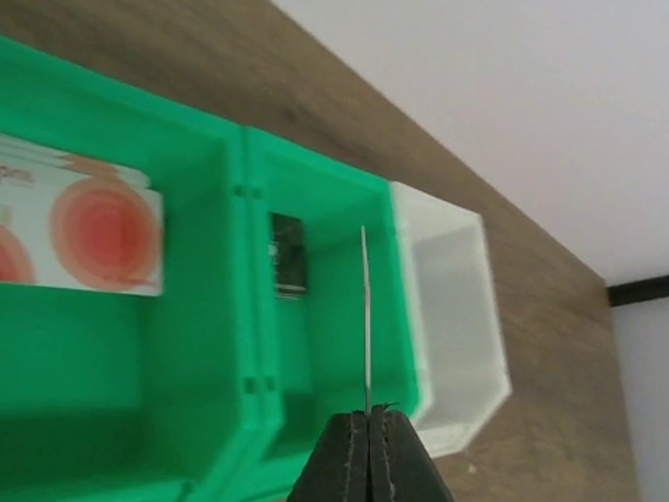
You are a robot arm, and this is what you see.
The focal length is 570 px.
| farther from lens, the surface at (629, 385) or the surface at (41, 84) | the surface at (629, 385) |
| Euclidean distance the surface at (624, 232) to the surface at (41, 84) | 77 cm |
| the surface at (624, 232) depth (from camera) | 78 cm |
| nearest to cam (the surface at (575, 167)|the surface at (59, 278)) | the surface at (59, 278) |
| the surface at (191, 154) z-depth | 28 cm |
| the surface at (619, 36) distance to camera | 46 cm |
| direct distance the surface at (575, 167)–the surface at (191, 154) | 51 cm |
